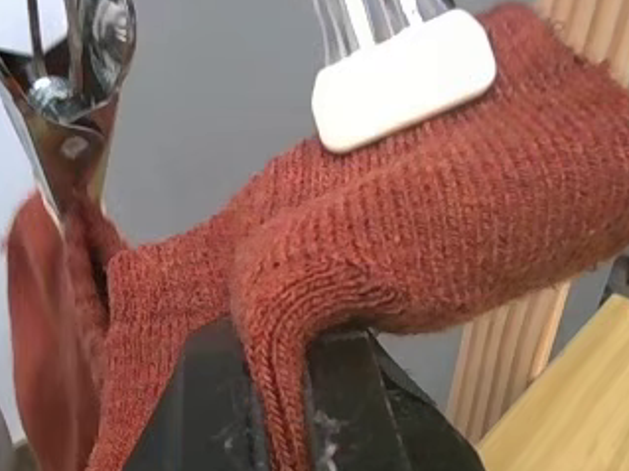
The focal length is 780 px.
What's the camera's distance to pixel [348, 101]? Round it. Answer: It's roughly 9 cm from the lens.
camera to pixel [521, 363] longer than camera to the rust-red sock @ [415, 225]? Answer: Yes.
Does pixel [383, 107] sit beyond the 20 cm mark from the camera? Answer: No.
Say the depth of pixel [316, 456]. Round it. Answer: That's 7 cm.
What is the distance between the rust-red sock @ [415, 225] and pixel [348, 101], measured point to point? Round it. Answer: Looks like 2 cm.
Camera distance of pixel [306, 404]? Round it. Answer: The camera is 7 cm from pixel [306, 404].
